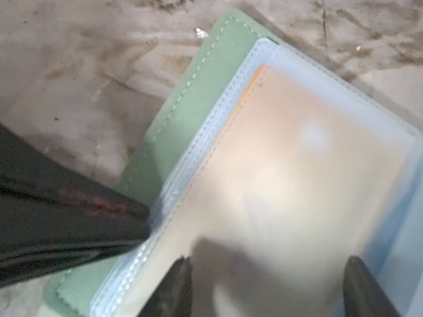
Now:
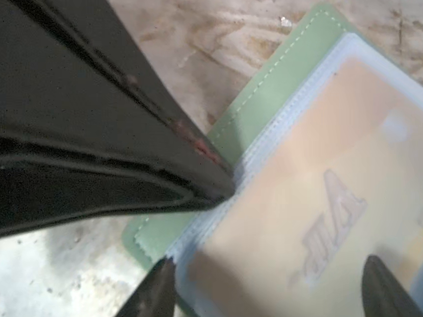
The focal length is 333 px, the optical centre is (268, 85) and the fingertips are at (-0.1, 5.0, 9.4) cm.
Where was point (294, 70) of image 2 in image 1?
[208, 88]
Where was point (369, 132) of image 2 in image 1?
[289, 143]
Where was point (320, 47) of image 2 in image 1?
[233, 58]
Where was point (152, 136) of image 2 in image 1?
[24, 220]
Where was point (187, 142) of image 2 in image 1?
[76, 207]
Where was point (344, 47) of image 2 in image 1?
[256, 55]
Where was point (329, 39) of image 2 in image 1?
[242, 48]
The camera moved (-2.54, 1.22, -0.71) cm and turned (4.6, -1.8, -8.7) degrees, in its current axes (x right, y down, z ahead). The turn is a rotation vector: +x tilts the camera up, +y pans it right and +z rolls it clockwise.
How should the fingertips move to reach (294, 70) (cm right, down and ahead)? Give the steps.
Same point in image 1: (208, 88)
Lens distortion: small
With the camera's turn undone = (208, 88) rotated by (-4.6, 1.8, 8.7) degrees = (217, 106)
Shift in x = 217 − 294 = -77 px
Pixels from centre = 217 − 268 = -51 px
Depth = (focal length × move right − pixels from centre × move ahead) ÷ shift = (333 × (-2.54) − (-51) × (-0.71)) ÷ (-77) = (-845.82 − 36.21) ÷ (-77) = -882.03 ÷ (-77) = 11.5 cm
Right of the camera = (x − centre x) × depth ÷ focal length = (294 − 268) × 11.5 ÷ 333 = 0.9 cm
Down from the camera = (y − centre y) × depth ÷ focal length = (70 − 85) × 11.5 ÷ 333 = -0.5 cm
Offset = (right, down, depth) − fingertips = (0.9, -0.5, 11.5) − (-0.1, 5.0, 9.4) = (1.0, -5.5, 2.1) cm
Between the fingers? no
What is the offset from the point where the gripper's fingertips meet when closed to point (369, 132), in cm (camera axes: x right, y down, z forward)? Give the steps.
Same point in image 1: (289, 143)
Lens distortion: small
With the camera's turn undone = (289, 143) rotated by (-4.6, 1.8, 8.7) degrees = (289, 174)
Shift in x = 289 − 369 = -80 px
Pixels from centre = 289 − 268 = 21 px
Depth = (focal length × move right − pixels from centre × move ahead) ÷ shift = (333 × (-2.54) − 21 × (-0.71)) ÷ (-80) = (-845.82 − (-14.91)) ÷ (-80) = -830.91 ÷ (-80) = 10.4 cm
Right of the camera = (x − centre x) × depth ÷ focal length = (369 − 268) × 10.4 ÷ 333 = 3.2 cm
Down from the camera = (y − centre y) × depth ÷ focal length = (132 − 85) × 10.4 ÷ 333 = 1.5 cm
Offset = (right, down, depth) − fingertips = (3.2, 1.5, 10.4) − (-0.1, 5.0, 9.4) = (3.3, -3.5, 1.0) cm
Between the fingers? no
